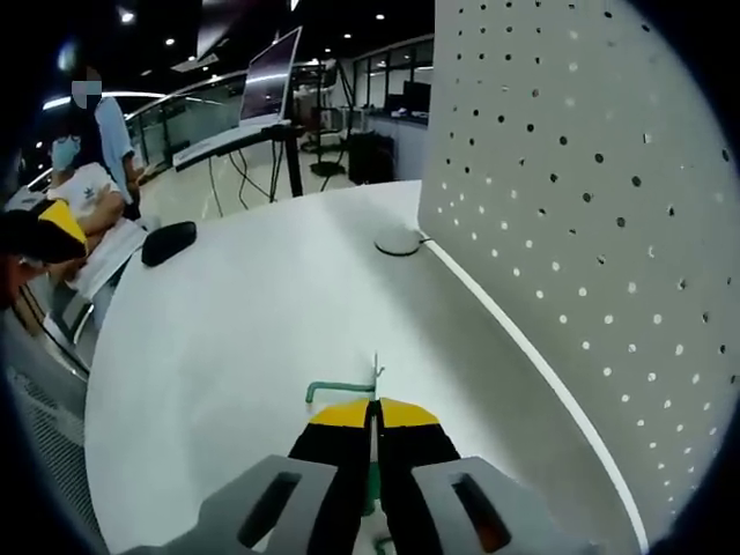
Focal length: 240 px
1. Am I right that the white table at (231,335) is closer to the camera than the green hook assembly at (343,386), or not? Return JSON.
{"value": false}
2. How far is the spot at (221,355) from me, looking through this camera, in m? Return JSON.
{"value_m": 0.156}
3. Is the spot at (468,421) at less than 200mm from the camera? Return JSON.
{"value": true}
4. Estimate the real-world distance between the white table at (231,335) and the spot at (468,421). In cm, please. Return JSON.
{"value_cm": 18.5}
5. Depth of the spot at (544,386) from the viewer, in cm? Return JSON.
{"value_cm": 14.2}
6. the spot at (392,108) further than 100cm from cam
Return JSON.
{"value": true}
